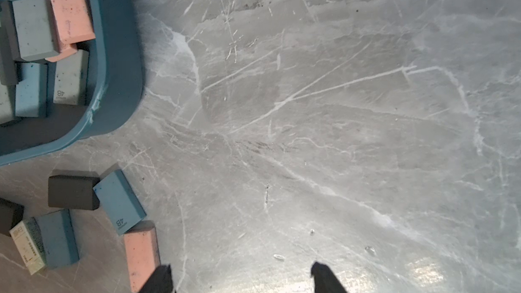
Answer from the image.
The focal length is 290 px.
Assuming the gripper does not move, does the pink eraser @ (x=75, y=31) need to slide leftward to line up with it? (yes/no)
No.
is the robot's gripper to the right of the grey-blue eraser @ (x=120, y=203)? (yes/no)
Yes.
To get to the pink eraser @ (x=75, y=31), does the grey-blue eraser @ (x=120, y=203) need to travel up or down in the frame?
Up.
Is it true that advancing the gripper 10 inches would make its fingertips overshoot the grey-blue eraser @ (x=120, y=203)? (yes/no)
Yes.
